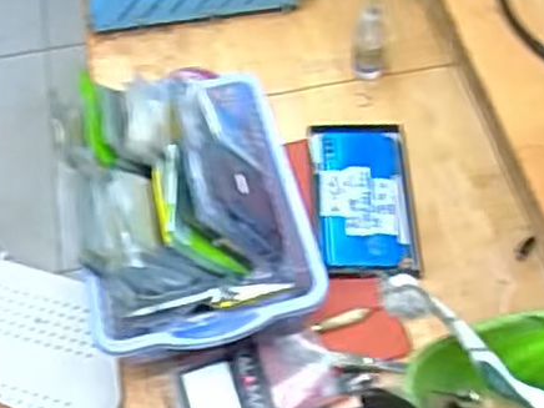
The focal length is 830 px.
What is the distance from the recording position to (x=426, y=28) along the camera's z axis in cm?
93.6

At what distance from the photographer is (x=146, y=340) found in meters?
0.684

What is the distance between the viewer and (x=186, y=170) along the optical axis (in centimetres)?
72.4

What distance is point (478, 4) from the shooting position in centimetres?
42.9

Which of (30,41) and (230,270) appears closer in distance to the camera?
(230,270)

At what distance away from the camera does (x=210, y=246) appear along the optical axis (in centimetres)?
73.1

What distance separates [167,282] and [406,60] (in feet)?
1.271

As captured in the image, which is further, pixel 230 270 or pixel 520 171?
pixel 230 270

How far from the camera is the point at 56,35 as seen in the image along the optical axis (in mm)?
1916

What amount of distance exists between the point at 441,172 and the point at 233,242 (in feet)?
0.811

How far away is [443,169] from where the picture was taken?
859mm

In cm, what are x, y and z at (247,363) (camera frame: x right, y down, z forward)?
(-2.1, 13.9, 73.7)

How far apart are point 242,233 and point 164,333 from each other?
113 mm

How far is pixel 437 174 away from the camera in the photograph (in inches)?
33.73

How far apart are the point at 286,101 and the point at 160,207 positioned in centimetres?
25.0

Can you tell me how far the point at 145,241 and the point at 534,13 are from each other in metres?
0.398

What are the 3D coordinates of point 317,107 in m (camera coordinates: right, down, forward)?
(0.050, -0.106, 0.914)

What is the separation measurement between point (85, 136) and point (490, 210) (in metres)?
0.398

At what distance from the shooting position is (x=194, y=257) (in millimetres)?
738

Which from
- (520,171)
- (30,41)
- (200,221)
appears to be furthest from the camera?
(30,41)

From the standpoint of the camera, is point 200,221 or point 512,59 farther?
point 200,221

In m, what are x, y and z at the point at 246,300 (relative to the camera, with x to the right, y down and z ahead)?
(-0.021, 0.078, 0.689)

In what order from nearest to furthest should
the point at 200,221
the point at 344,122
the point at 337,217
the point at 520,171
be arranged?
the point at 520,171 → the point at 200,221 → the point at 337,217 → the point at 344,122
